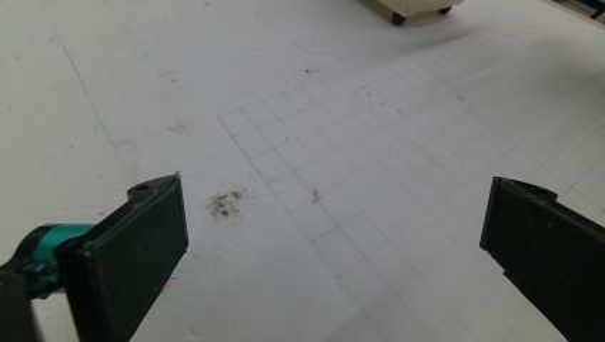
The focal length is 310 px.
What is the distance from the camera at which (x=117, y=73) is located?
255 mm

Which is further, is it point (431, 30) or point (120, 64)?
point (431, 30)

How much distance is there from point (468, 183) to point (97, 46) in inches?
13.16

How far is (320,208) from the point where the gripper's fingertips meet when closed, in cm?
8.5

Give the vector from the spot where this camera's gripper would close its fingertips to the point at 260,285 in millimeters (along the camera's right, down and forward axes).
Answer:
(-31, 52, 46)

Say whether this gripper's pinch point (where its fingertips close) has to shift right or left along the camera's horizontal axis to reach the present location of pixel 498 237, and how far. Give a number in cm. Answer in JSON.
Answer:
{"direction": "right", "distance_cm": 4.9}

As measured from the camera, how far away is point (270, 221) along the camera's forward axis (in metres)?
0.18

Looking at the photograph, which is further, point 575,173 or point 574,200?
point 575,173

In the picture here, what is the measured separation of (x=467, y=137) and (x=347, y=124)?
0.355 feet

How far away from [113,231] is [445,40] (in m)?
0.45

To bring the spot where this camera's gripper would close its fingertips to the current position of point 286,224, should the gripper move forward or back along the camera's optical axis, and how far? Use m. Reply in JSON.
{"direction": "forward", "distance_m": 0.072}

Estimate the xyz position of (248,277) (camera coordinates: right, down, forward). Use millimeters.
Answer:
(-28, 55, 162)

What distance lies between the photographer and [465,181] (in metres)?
0.23

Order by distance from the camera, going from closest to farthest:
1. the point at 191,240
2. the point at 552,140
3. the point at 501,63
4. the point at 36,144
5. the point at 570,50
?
the point at 191,240 < the point at 36,144 < the point at 552,140 < the point at 501,63 < the point at 570,50

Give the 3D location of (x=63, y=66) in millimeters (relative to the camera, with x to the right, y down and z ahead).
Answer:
(-195, -86, 250)

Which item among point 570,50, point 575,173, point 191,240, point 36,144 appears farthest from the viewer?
point 570,50

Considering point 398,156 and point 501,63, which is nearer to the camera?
point 398,156

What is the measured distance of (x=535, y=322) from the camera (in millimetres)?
168

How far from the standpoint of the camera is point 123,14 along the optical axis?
0.32 metres

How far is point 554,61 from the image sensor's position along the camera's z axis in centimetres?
40.7

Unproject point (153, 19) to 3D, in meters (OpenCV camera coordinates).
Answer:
(-0.156, -0.159, 0.321)

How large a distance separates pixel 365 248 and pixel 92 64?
264 mm

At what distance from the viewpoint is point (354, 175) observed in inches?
8.62

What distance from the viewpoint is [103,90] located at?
9.39 inches

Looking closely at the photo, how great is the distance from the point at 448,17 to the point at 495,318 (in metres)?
0.44

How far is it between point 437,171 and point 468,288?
0.09 m

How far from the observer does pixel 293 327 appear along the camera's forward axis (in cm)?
14.9
